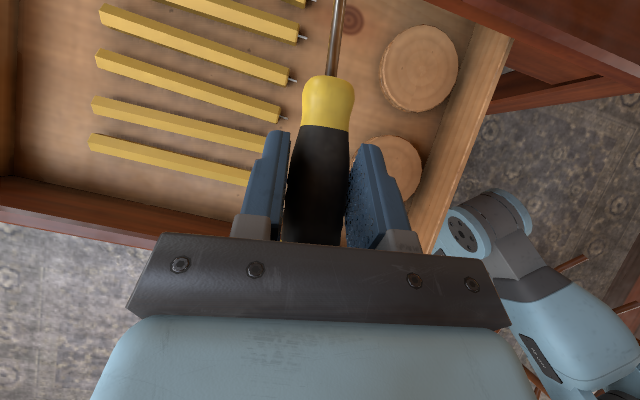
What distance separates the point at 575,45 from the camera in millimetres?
199

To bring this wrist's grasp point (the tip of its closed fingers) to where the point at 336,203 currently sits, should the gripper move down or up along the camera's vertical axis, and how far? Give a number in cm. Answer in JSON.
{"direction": "down", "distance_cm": 2.0}

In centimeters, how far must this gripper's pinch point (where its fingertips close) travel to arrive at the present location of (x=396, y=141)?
18.8

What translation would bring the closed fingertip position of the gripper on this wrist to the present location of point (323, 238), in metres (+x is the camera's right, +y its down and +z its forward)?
(0.002, 0.038, -0.007)

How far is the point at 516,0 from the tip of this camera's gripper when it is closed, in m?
0.206

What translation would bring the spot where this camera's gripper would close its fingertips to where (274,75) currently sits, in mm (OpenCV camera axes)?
(-48, -112, 124)

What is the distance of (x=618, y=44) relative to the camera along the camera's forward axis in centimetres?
20.0

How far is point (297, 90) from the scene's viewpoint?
27.6cm

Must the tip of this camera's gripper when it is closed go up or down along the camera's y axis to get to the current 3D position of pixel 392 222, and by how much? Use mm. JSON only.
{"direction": "down", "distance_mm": 26}

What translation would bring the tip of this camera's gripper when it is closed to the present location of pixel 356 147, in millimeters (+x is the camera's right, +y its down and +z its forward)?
(45, -46, 168)

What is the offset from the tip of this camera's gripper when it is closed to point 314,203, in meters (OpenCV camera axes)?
(-0.003, 0.020, -0.012)

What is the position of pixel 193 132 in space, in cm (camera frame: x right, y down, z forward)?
(-13.5, -7.2, 25.8)

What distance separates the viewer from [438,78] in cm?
27.6

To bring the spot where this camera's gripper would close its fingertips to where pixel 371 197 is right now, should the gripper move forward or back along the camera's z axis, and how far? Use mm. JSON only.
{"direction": "back", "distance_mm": 34}

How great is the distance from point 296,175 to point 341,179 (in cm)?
2.2

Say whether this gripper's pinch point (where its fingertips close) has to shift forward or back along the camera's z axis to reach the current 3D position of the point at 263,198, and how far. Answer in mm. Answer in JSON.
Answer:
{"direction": "back", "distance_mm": 46}

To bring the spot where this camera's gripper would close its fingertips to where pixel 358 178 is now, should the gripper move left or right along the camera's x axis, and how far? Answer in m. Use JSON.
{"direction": "right", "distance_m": 0.018}

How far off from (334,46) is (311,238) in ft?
0.311

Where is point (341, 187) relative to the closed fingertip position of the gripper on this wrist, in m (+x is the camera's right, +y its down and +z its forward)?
(0.011, 0.012, -0.009)
